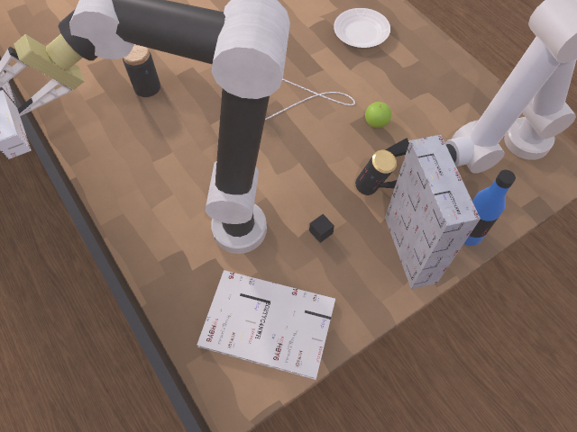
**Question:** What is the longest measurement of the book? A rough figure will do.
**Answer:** 24 cm

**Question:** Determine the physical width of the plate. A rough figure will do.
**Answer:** 15 cm

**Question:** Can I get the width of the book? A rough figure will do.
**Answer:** 17 cm

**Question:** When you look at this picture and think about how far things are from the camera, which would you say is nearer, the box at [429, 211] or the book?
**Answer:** The box

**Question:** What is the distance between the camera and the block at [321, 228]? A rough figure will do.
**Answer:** 111 cm

